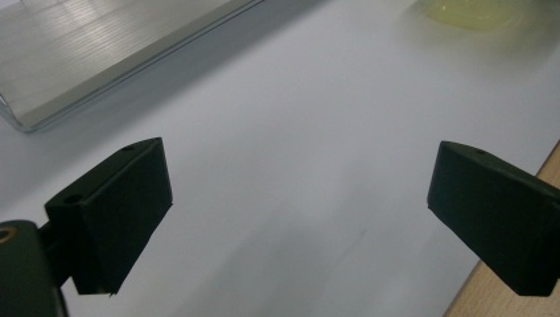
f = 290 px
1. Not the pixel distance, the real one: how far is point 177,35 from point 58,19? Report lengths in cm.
10.8 cm
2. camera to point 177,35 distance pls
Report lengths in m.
0.217 m
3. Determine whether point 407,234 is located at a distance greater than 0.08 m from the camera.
Yes
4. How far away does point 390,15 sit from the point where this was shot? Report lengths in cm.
23.9 cm
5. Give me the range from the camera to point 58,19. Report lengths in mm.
235 mm
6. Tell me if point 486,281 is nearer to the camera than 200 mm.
Yes
